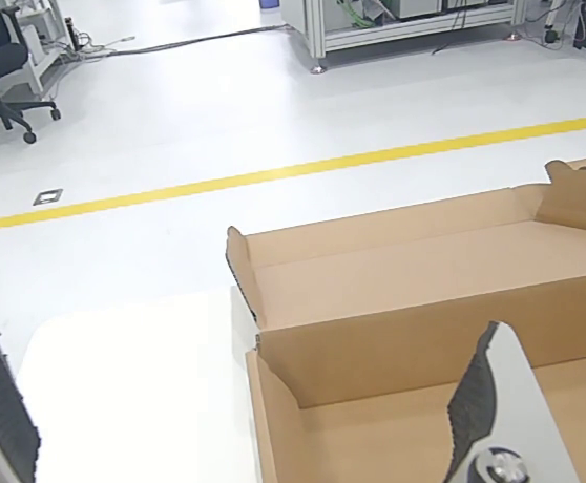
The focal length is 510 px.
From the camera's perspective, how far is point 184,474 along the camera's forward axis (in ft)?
1.092

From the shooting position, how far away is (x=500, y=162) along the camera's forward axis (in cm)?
206.2

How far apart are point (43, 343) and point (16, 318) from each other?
134.6 cm

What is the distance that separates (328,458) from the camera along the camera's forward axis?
32.1 centimetres

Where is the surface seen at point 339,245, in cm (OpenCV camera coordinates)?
(5.0, 0.5, 56.1)

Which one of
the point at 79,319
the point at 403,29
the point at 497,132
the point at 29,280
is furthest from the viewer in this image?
the point at 403,29

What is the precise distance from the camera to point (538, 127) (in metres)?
2.274

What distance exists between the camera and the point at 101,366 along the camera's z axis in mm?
416

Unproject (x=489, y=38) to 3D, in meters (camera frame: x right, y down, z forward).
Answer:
(1.129, -1.168, 3.176)

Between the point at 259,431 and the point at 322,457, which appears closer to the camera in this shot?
the point at 259,431

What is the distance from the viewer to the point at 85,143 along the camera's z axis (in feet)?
8.873

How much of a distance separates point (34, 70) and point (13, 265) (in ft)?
6.612

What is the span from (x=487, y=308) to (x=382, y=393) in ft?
0.302

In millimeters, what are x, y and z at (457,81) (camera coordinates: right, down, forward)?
(817, -797, 2732)

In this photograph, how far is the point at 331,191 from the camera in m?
2.014

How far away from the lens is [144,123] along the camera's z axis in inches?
110.75

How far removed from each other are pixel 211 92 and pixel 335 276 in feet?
9.241

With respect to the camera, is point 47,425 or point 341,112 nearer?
point 47,425

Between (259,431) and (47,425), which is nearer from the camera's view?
(259,431)

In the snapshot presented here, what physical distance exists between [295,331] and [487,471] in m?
0.265

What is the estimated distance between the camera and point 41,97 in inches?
130.16

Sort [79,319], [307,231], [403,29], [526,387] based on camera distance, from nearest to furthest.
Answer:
1. [526,387]
2. [79,319]
3. [307,231]
4. [403,29]

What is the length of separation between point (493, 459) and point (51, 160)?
9.415 feet
